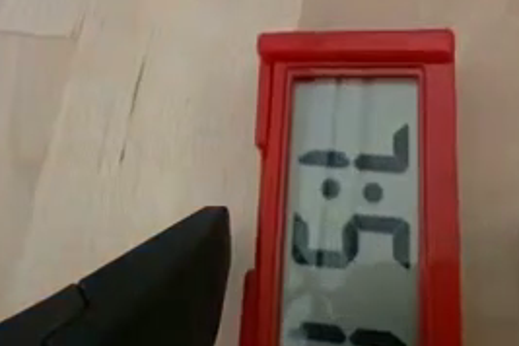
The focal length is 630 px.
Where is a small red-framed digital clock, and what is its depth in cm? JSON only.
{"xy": [350, 302], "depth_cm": 9.7}
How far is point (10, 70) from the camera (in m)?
0.127
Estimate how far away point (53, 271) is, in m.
0.113
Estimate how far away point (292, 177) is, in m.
0.104
